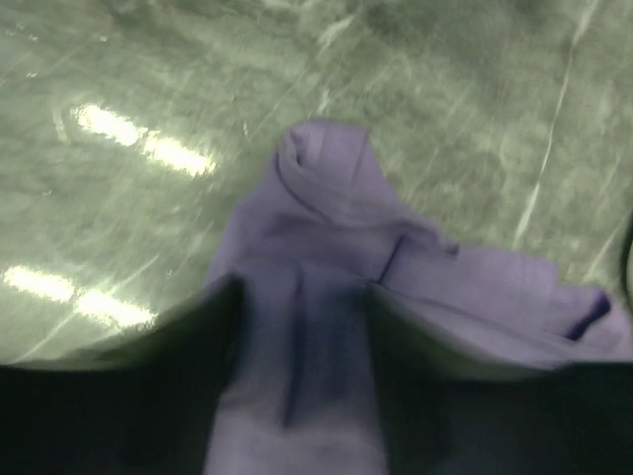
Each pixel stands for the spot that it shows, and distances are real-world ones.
Input: Next, the distance between the spot at pixel [207, 67] and the spot at pixel [223, 438]. Use a full sentence.
Output: A string stretched from the spot at pixel [207, 67] to the spot at pixel [223, 438] would measure 16.4 centimetres.
Input: Next, the distance between the spot at pixel [365, 223] and the spot at pixel [305, 404]. Use a full sentence.
Output: A string stretched from the spot at pixel [365, 223] to the spot at pixel [305, 404] would measure 8.6 centimetres.
Input: Next, the distance between the spot at pixel [568, 16] and the spot at pixel [422, 142]. Use a full sentence.
Output: A string stretched from the spot at pixel [568, 16] to the spot at pixel [422, 142] would measure 10.9 centimetres.
Input: the depth at the spot at pixel [207, 67]? Tell me briefly.
Output: The spot at pixel [207, 67] sits 17.3 centimetres from the camera.
Input: Can you tell me which is farther away, the spot at pixel [305, 404] or the spot at pixel [422, 142]? Use a full sentence.
Output: In this photo, of the spot at pixel [305, 404] and the spot at pixel [422, 142], the more distant one is the spot at pixel [422, 142].
